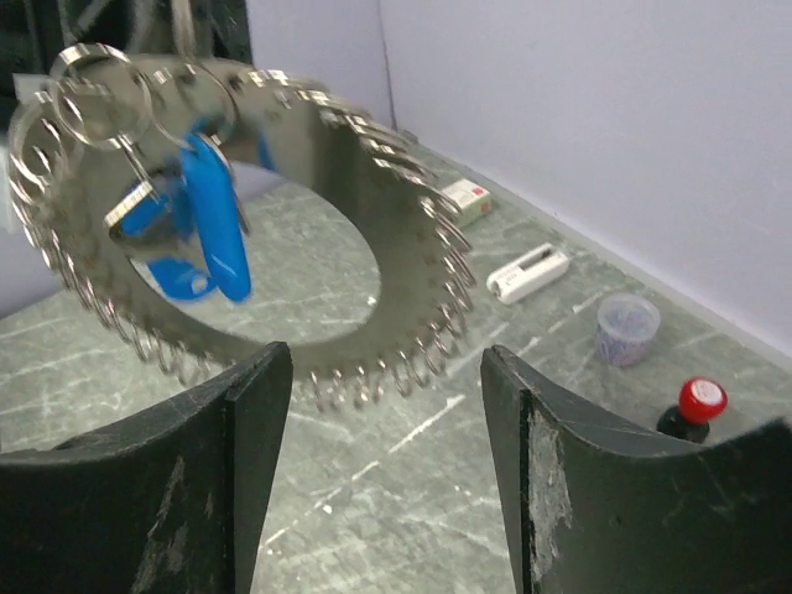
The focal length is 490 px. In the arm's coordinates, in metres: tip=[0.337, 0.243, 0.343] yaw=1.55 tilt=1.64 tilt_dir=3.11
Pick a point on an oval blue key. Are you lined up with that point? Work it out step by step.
Oval blue key: pixel (204, 167)
Where the gripper would land if lowered straight down: below the image
Offset right in the image ≈ -0.040 m
Offset up in the image ≈ 0.013 m
Image right, in the arm's axes = (cos(yaw), sin(yaw)) = (cos(1.55), sin(1.55)) = (0.021, 1.000)
Image up, in the arm's axes = (-sin(yaw), cos(yaw)) = (-1.000, 0.021)
Move = offset right × image right + offset up × image up = -0.040 × (0.021, 1.000) + 0.013 × (-1.000, 0.021) = (-0.014, -0.040) m
New position = tip + move = (0.337, 0.243) + (-0.014, -0.040) = (0.323, 0.203) m
Distance to move = √((-0.014)² + (-0.040)²) = 0.042 m
Lined up (within 0.02 m)? 0.042 ≥ 0.02, so no
